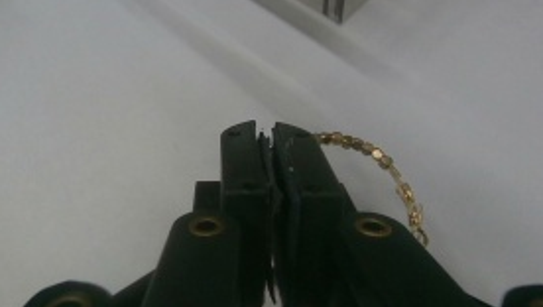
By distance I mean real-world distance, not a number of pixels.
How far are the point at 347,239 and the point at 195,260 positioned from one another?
0.025 m

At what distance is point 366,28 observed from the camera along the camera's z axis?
7.75 inches

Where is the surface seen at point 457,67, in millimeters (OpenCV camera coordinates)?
(77, -36, 187)

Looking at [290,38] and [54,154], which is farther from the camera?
[290,38]

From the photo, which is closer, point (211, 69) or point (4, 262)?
point (4, 262)

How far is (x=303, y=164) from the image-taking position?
86mm

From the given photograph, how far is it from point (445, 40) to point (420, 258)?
0.498ft

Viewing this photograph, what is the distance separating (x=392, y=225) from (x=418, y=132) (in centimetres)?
10.5

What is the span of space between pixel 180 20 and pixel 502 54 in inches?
5.62

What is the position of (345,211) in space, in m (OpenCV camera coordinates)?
(0.013, 0.010, 0.079)

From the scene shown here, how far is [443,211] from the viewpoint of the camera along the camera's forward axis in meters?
0.158

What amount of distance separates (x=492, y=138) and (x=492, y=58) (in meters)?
0.040

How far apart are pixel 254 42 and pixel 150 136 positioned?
2.55 inches

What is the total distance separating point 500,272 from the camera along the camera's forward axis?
149mm

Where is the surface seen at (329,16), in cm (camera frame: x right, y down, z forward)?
(2.1, -5.0, 15.6)

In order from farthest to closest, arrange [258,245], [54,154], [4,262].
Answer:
1. [54,154]
2. [4,262]
3. [258,245]

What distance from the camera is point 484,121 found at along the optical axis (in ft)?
0.574

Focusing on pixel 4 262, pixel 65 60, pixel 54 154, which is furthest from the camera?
pixel 65 60

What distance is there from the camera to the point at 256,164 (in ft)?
0.286

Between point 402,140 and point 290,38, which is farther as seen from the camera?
point 290,38

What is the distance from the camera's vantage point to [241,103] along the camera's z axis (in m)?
0.179

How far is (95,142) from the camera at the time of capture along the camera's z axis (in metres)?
0.170

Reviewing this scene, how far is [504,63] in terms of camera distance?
18.8 centimetres
